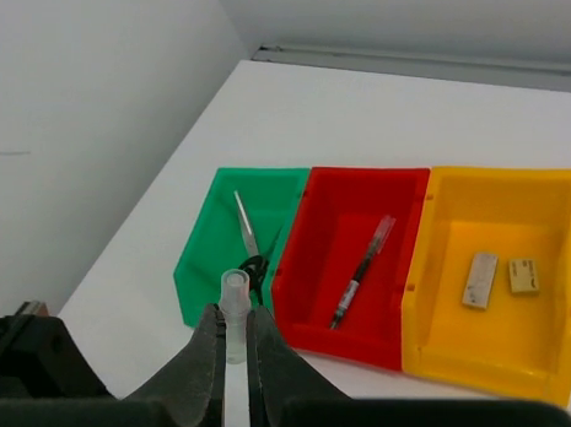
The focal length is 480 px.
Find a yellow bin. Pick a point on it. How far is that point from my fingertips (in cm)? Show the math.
Where the fingertips would meet: at (237, 318), depth ≈ 14.9 cm
Yellow bin: at (515, 349), depth ≈ 40.2 cm
Forward = object depth - fingertip depth = 40.2 - 14.9 = 25.3 cm
Right of the fingertips ≈ 23.0 cm
Down from the fingertips ≈ 6.6 cm
Straight-line distance = sqrt(forward^2 + right^2 + down^2) = sqrt(25.3^2 + 23.0^2 + 6.6^2) = 34.8 cm
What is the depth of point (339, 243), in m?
0.53
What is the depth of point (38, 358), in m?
0.19
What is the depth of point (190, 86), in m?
0.86
